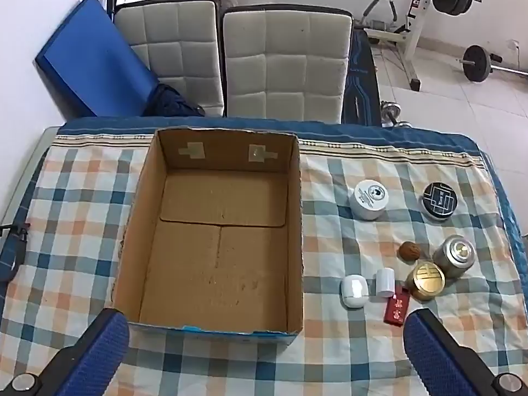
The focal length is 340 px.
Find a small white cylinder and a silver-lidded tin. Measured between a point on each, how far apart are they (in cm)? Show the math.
Small white cylinder: pixel (370, 197), depth ≈ 61.2 cm
Silver-lidded tin: pixel (455, 256), depth ≈ 53.1 cm
Offset across the image ≈ 17.8 cm
Depth offset = 61.2 - 53.1 = 8.1 cm
Total distance = √(offset across the image² + depth offset²) = √(17.8² + 8.1²) = 19.6 cm
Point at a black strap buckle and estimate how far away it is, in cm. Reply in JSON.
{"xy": [13, 228], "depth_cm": 59.3}
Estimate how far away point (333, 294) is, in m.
0.550
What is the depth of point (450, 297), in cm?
53.6
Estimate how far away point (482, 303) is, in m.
0.523
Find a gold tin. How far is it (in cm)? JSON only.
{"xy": [425, 283], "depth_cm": 53.5}
